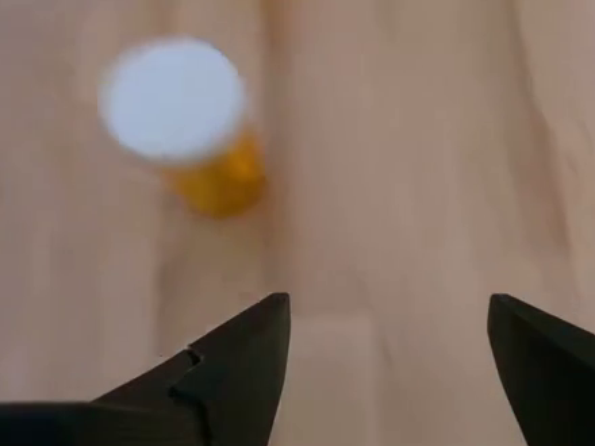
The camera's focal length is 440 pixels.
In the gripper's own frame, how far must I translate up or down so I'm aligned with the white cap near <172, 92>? 5.0 centimetres up
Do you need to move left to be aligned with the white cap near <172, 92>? yes
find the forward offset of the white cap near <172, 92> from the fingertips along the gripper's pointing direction ~4.7 centimetres
